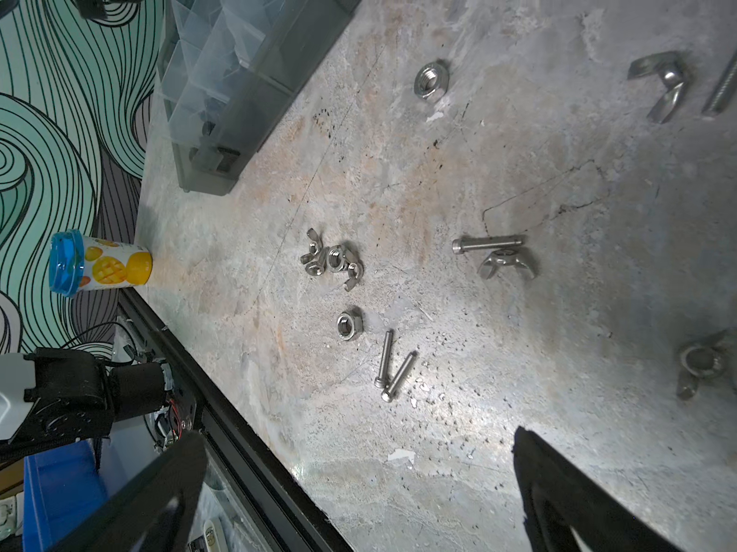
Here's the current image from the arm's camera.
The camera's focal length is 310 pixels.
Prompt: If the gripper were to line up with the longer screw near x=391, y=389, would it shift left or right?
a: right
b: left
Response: a

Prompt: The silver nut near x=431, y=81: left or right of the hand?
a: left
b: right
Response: b

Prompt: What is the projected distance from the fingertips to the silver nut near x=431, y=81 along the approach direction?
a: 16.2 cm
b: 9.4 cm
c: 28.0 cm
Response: a

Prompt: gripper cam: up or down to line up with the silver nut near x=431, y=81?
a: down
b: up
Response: b

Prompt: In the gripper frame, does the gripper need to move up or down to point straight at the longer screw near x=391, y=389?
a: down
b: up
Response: a

